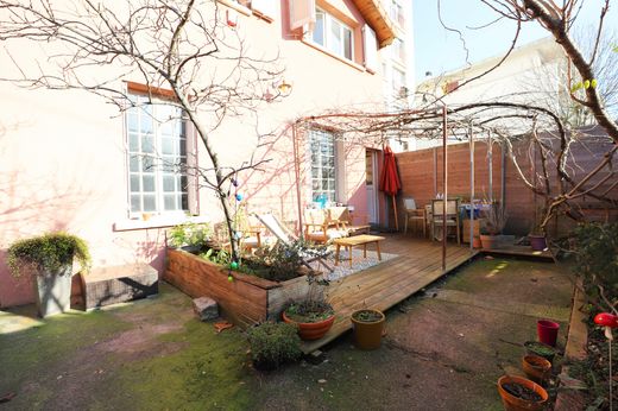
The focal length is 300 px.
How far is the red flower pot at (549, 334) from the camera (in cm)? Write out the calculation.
Edge pixels: (548, 319), (548, 346)
Physical size ≈ 19.8 cm
Size in the image = 346 - 319 = 27 px
Depth = focal length * physical size / size in the image = 300 * 19.8 / 27 = 220.0 cm
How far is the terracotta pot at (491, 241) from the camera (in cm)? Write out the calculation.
Edge pixels: (480, 242), (500, 242)
Physical size ≈ 35.0 cm
Size in the image = 500 - 480 = 20 px
Depth = focal length * physical size / size in the image = 300 * 35.0 / 20 = 525.0 cm
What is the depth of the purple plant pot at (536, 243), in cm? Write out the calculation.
Edge pixels: (529, 242), (546, 242)
Physical size ≈ 28.1 cm
Size in the image = 546 - 529 = 17 px
Depth = focal length * physical size / size in the image = 300 * 28.1 / 17 = 495.9 cm
